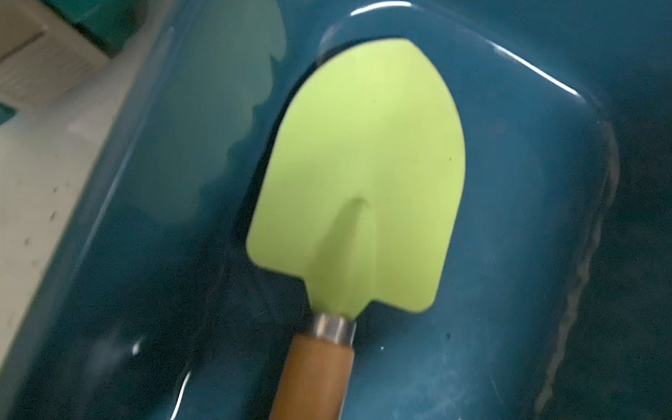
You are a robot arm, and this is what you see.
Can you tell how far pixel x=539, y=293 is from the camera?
143 mm
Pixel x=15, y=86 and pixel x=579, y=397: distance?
212 mm
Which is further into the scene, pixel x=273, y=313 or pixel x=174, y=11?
Pixel x=273, y=313
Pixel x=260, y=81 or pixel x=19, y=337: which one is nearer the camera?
Pixel x=19, y=337
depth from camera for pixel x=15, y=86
132 mm
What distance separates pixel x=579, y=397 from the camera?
120 mm
